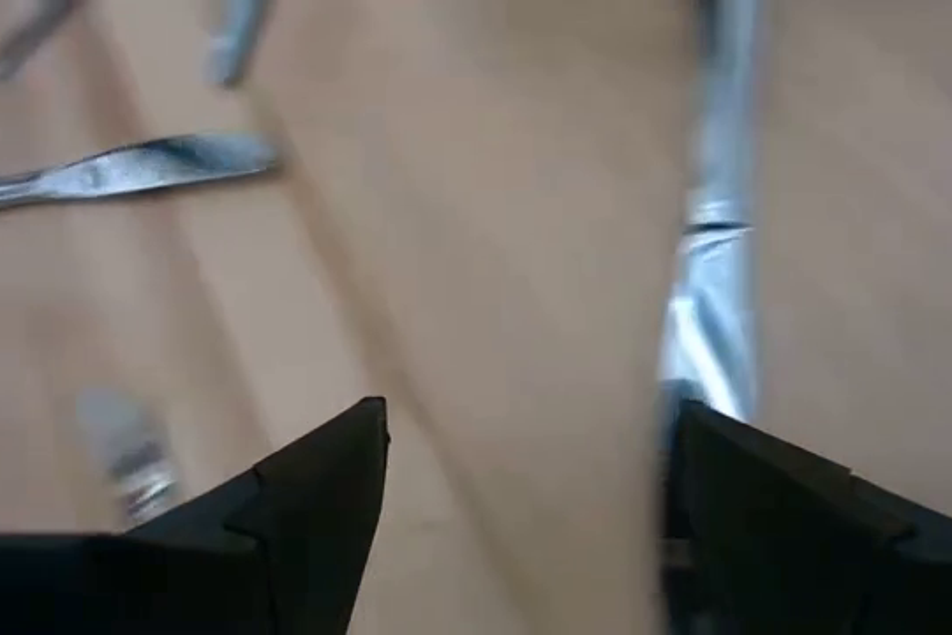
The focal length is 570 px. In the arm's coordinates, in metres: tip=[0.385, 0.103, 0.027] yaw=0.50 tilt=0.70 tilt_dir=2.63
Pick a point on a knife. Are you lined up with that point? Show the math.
Knife: at (711, 281)
Where the gripper would land, going straight down: (578, 424)
Error right in the picture ~ 0.033 m
Error up in the picture ~ 0.032 m
Picture right, in the arm's axes = (cos(yaw), sin(yaw)) = (cos(0.50), sin(0.50)) = (0.878, 0.479)
Picture up, in the arm's axes = (-sin(yaw), cos(yaw)) = (-0.479, 0.878)
Move = error right * picture right + error up * picture up = 0.033 * (0.878, 0.479) + 0.032 * (-0.479, 0.878) = (0.014, 0.044) m
Goal = tip + move = (0.385, 0.103) + (0.014, 0.044) = (0.399, 0.147) m
Length of the move = sqrt(0.014**2 + 0.044**2) = 0.046 m
Lined up (within 0.02 m)? 0.046 >= 0.02, so no
